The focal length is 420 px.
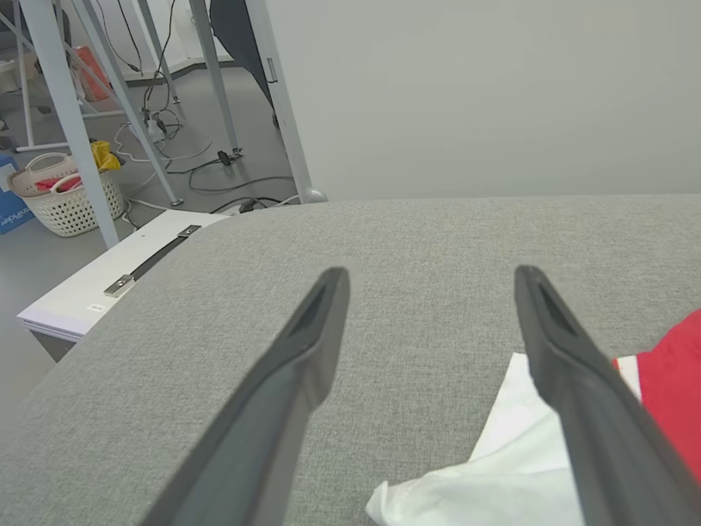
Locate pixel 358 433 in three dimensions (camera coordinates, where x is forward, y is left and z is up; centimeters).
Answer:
(22.0, -0.5, -8.8)

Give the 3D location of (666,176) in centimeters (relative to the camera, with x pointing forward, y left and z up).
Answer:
(53.2, -44.9, 12.5)

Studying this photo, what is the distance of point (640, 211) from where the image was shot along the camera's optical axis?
32.9 centimetres

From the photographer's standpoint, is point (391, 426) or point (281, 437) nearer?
point (281, 437)

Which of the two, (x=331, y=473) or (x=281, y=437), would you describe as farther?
(x=331, y=473)

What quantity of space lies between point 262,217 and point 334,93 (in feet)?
0.87

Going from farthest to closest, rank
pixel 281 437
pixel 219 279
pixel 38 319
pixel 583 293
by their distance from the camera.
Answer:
pixel 38 319, pixel 219 279, pixel 583 293, pixel 281 437

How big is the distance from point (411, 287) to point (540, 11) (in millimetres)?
409

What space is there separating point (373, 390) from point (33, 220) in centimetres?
159.4

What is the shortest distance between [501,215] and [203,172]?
138.6 cm

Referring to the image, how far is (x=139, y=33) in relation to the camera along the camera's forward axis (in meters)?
2.40

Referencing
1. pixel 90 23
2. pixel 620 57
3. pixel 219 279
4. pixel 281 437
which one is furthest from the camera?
pixel 90 23

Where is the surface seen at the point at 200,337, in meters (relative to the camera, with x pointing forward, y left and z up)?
(0.309, 0.102, -0.052)

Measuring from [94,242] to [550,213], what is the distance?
4.195ft

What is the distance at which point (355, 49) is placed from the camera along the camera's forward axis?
567 mm

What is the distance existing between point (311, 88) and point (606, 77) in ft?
1.33

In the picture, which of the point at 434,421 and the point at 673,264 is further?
the point at 673,264

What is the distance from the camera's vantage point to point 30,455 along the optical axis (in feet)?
0.86

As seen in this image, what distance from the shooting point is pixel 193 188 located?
1.45 metres

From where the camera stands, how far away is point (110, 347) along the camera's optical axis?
13.04 inches

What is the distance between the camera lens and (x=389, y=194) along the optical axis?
69.4 cm

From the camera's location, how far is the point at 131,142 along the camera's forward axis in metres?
1.92

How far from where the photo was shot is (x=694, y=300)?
234 millimetres
